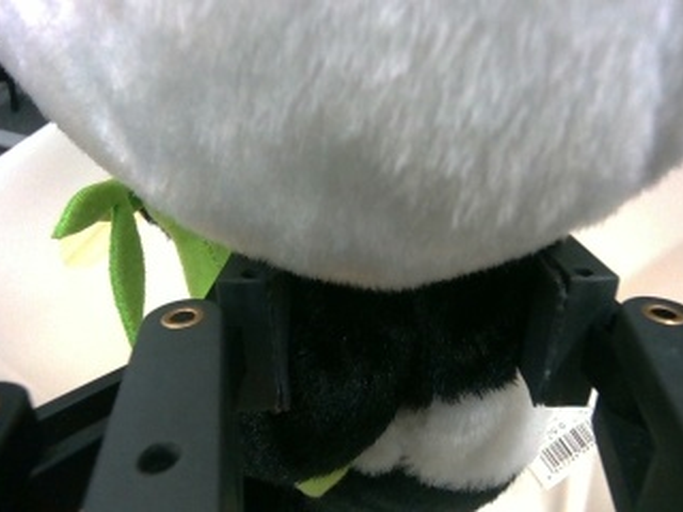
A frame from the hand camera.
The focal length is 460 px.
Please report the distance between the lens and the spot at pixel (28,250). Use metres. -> 0.194
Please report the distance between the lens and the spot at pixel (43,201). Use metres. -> 0.197
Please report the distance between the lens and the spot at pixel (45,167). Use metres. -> 0.195
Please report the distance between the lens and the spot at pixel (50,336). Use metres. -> 0.202
